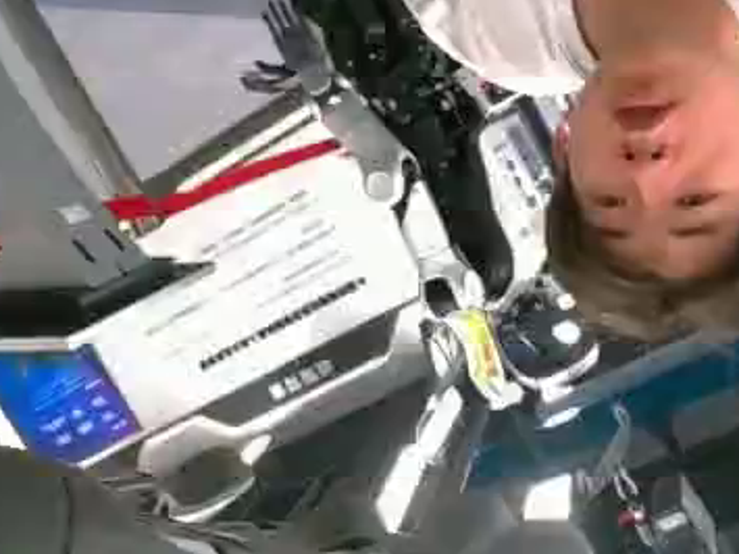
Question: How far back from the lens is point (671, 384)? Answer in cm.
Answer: 405.3 cm

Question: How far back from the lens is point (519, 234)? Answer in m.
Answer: 2.055 m

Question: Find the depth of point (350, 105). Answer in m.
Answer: 1.944 m

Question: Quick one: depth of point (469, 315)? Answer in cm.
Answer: 203.8 cm

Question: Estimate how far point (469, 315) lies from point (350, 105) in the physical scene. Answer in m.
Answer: 0.537 m

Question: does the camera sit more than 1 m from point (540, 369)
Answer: yes

